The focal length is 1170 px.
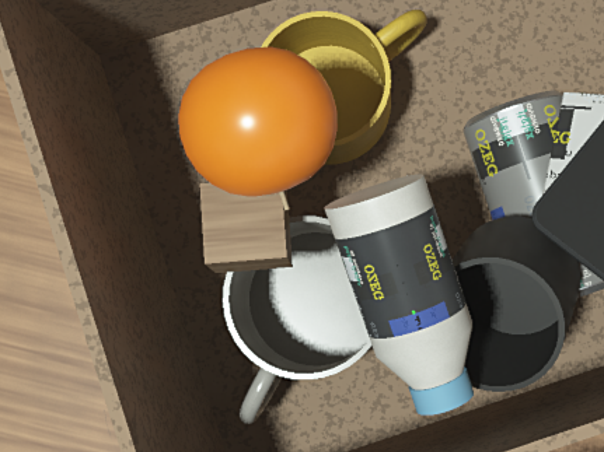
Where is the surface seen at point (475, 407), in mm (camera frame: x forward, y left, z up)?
(727, -109, -115)

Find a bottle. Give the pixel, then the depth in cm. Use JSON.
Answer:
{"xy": [407, 288], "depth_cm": 54.1}

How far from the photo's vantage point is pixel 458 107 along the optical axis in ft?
2.431

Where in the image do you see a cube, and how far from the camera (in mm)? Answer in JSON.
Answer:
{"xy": [244, 231], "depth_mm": 605}

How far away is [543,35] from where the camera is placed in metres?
0.740

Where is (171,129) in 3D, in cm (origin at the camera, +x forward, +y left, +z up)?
(75.4, 8.2, 6.1)

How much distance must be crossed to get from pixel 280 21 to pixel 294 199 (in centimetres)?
11.5

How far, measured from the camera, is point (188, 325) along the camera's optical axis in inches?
29.30

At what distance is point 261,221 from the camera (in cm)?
60.5

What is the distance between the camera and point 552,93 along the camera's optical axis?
68.2cm

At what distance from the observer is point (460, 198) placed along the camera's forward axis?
737 millimetres

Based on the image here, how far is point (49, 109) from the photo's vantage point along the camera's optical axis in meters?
0.579

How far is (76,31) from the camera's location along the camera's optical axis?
2.298ft

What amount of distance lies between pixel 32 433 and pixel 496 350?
303mm
